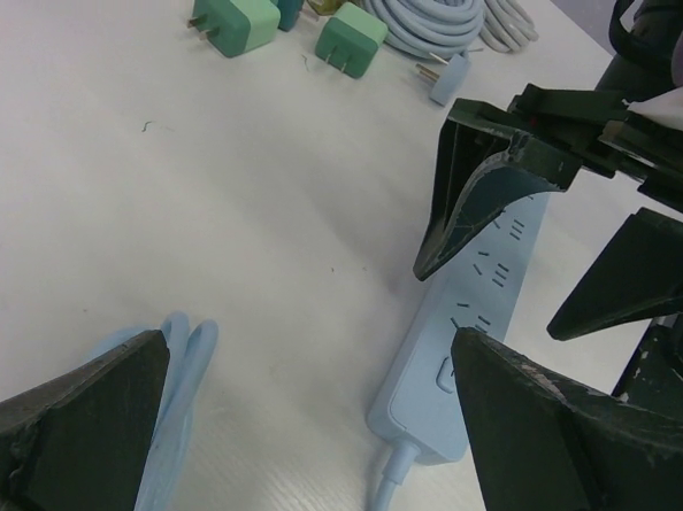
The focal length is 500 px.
The plug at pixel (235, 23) doesn't move. Which way, right or left, does the light blue power strip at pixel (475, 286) need to travel in the image to reach it?
left
The light blue power strip remains still. In the picture, must the plug travel down or up to get to it?
down
